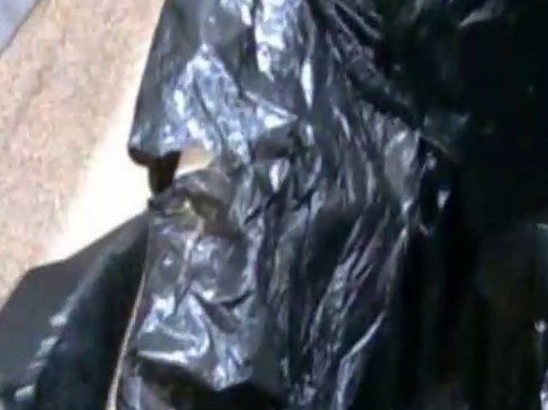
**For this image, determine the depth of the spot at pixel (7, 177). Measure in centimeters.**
41.9

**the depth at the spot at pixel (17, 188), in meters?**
0.415

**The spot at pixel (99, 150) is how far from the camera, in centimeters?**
42.8

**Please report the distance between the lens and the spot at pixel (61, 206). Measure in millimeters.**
409

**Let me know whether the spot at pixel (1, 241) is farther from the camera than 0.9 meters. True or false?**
False

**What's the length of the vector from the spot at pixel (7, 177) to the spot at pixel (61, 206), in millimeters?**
48

